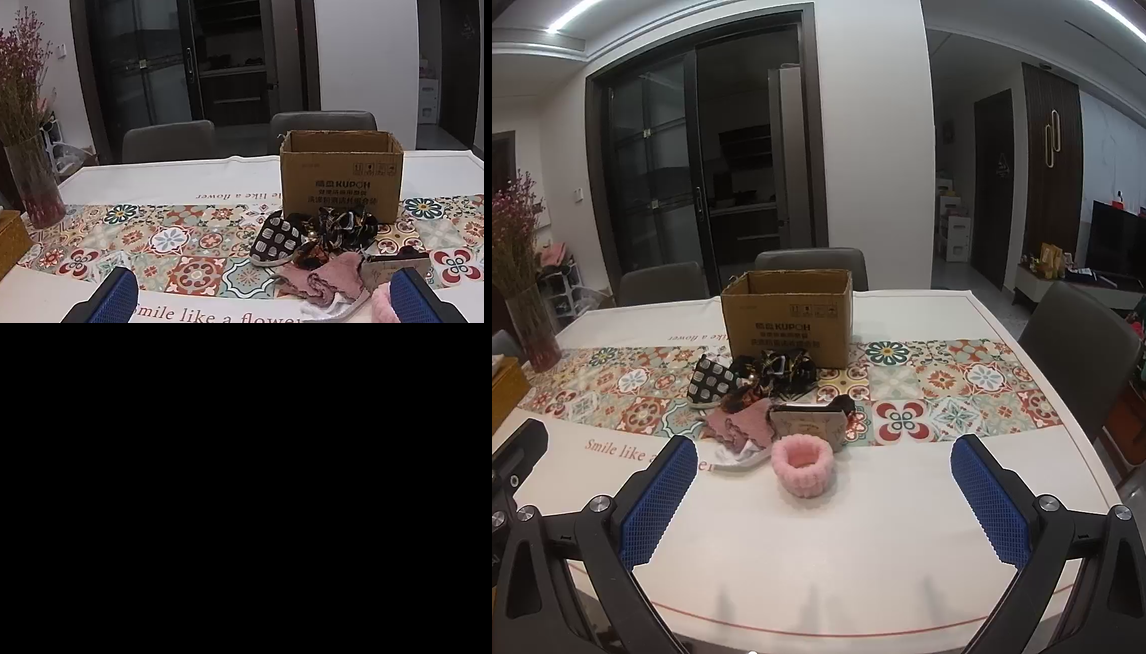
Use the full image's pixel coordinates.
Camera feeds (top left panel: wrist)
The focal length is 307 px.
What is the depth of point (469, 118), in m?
2.693
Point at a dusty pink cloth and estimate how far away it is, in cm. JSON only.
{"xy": [329, 280], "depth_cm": 42.5}
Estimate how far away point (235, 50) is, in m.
3.741
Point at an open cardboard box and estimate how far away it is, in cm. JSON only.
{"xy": [341, 174], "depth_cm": 55.1}
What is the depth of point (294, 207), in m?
0.606
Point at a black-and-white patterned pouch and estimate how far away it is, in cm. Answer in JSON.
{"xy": [273, 239], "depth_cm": 50.9}
